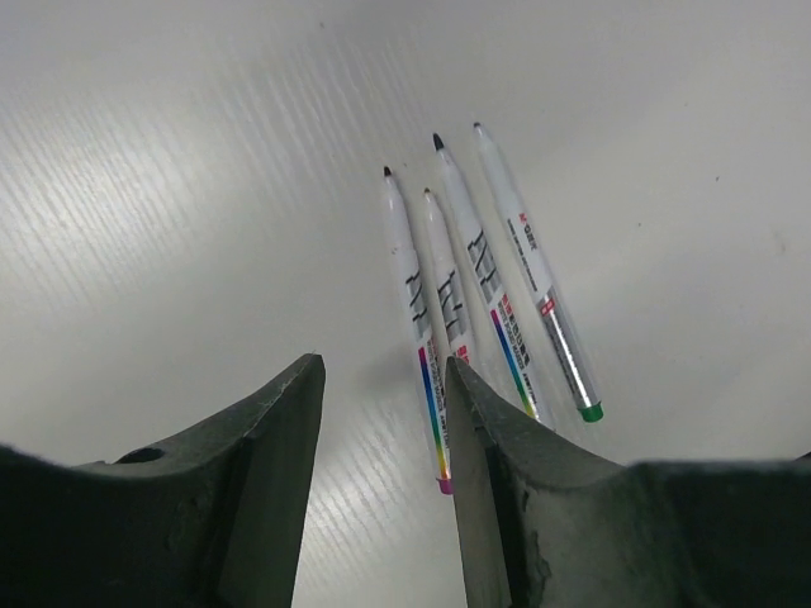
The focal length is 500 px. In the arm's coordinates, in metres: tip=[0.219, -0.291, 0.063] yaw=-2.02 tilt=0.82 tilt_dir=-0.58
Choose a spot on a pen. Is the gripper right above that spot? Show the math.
Pen: pixel (536, 272)
Spot straight below the gripper: (391, 347)
Gap right in the picture ≈ 0.059 m
Gap up in the picture ≈ 0.030 m
Picture right, in the arm's axes = (cos(yaw), sin(yaw)) = (cos(-2.02), sin(-2.02)) = (-0.434, -0.901)
Picture up, in the arm's axes = (-sin(yaw), cos(yaw)) = (0.901, -0.434)
Move = gap right * picture right + gap up * picture up = 0.059 * (-0.434, -0.901) + 0.030 * (0.901, -0.434) = (0.001, -0.066) m
Target = tip + move = (0.219, -0.291) + (0.001, -0.066) = (0.220, -0.357) m
Distance to move = sqrt(0.001^2 + (-0.066)^2) = 0.066 m
Lined up (within 0.02 m)? 0.066 >= 0.02, so no
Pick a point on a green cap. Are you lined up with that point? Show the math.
Green cap: pixel (592, 414)
Spot straight below the gripper: (391, 347)
Gap right in the picture ≈ 0.084 m
Gap up in the picture ≈ -0.029 m
Picture right, in the arm's axes = (cos(yaw), sin(yaw)) = (cos(-2.02), sin(-2.02)) = (-0.434, -0.901)
Picture up, in the arm's axes = (-sin(yaw), cos(yaw)) = (0.901, -0.434)
Move = gap right * picture right + gap up * picture up = 0.084 * (-0.434, -0.901) + (-0.029) * (0.901, -0.434) = (-0.063, -0.063) m
Target = tip + move = (0.219, -0.291) + (-0.063, -0.063) = (0.156, -0.354) m
Distance to move = sqrt((-0.063)^2 + (-0.063)^2) = 0.089 m
Lined up (within 0.02 m)? 0.089 >= 0.02, so no
